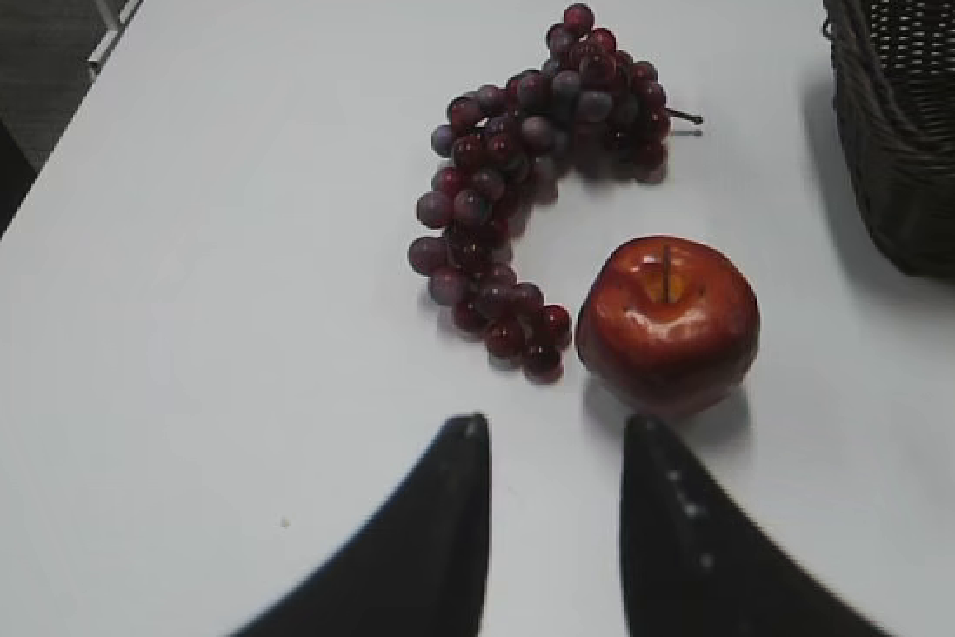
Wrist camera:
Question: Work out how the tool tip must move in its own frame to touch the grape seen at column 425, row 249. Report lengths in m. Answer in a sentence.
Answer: In the end effector's frame, the offset from the fingertips to the grape seen at column 425, row 249 is 0.06 m left, 0.07 m down and 0.27 m forward.

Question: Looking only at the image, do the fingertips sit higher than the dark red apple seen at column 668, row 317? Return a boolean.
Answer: False.

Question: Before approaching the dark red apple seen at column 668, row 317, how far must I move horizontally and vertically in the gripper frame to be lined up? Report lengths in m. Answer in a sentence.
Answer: In the gripper's own frame, pointing the fingers straight at the dark red apple seen at column 668, row 317 calls for a shift of 0.05 m right and 0.07 m down.

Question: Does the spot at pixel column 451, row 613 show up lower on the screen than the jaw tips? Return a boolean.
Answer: True.

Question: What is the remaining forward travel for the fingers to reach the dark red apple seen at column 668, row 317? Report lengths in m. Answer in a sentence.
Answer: In the gripper's forward direction, the gap from the tips to the dark red apple seen at column 668, row 317 measures 0.19 m.

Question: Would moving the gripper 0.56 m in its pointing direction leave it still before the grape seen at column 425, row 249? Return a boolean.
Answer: false

